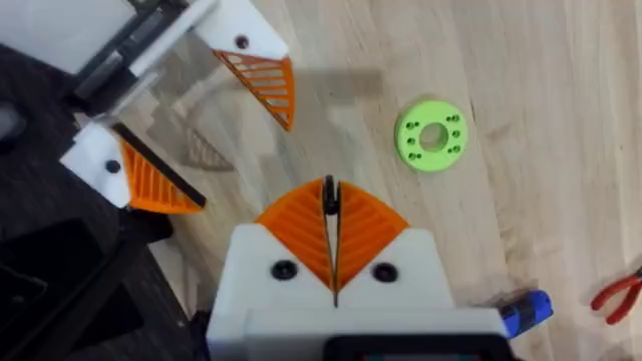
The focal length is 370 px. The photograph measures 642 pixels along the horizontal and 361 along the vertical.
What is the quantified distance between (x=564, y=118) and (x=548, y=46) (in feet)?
0.324

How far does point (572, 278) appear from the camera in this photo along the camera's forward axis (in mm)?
563

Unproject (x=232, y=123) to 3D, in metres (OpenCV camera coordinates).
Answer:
(-0.111, -0.061, 0.436)

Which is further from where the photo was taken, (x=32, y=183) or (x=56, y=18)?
(x=32, y=183)

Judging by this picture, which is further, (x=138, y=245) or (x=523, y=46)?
(x=523, y=46)

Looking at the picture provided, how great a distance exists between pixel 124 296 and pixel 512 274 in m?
1.427

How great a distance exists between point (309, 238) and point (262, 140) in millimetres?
301

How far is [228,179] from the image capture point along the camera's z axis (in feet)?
1.492

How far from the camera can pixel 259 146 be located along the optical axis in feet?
1.468

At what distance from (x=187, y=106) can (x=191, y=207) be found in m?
0.182

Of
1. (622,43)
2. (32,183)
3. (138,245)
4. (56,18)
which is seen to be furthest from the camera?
(32,183)

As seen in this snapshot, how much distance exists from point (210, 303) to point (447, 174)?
0.364 m

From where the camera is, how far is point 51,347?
25.1cm

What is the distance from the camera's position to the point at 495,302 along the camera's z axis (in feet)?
1.826

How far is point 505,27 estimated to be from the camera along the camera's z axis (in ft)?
1.455

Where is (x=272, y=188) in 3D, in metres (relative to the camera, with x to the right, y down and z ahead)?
(-0.067, 0.017, 0.464)

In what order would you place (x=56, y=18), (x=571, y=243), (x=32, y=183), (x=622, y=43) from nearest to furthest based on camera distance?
1. (x=56, y=18)
2. (x=622, y=43)
3. (x=571, y=243)
4. (x=32, y=183)

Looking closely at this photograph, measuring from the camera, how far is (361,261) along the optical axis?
14.5cm

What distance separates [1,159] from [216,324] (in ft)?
5.009

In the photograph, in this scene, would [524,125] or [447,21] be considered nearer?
[447,21]

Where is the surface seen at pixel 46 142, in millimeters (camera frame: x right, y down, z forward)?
(-935, -107, 1229)

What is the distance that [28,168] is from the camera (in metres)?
1.245

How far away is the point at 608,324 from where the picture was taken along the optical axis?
598 millimetres
